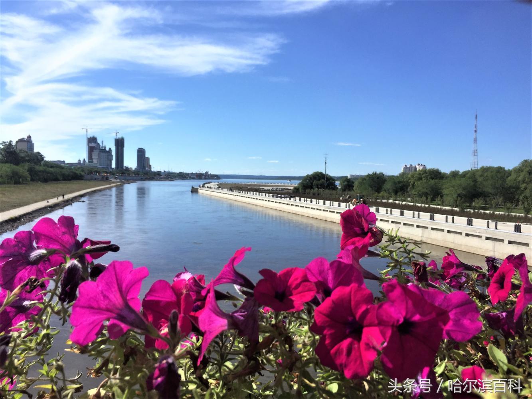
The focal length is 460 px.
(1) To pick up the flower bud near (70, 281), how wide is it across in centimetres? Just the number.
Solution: 1.9
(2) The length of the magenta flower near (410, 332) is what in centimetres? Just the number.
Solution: 7.3
